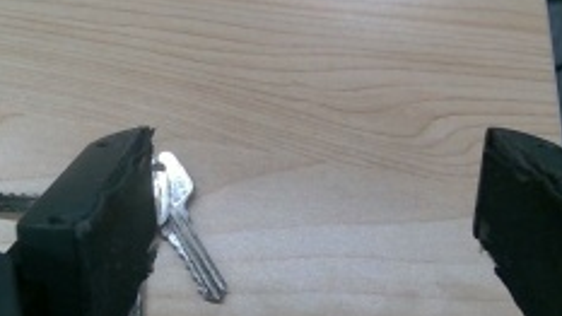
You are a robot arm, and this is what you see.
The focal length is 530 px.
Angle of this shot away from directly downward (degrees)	25
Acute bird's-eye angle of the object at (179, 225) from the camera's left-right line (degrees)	68
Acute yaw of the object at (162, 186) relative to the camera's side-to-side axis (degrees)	66
